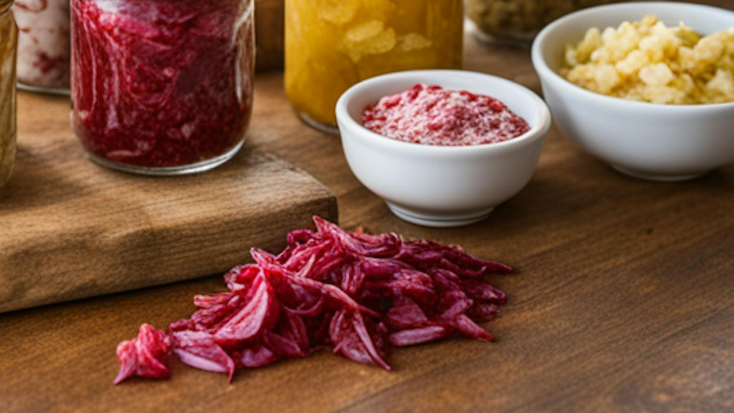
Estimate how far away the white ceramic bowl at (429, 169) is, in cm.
129.4
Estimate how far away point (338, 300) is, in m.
1.25
